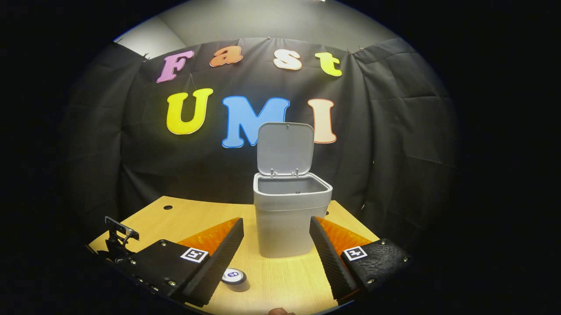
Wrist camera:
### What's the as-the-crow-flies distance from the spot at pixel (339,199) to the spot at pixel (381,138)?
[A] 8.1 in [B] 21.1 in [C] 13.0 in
B

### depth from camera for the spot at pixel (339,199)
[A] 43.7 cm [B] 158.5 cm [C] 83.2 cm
C

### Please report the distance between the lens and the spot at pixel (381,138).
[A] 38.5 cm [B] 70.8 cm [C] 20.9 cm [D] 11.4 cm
B

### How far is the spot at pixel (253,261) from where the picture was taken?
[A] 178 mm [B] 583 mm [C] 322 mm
C

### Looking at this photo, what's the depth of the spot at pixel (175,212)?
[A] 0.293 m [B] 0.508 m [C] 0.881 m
B

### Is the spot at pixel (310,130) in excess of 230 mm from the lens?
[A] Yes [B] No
A

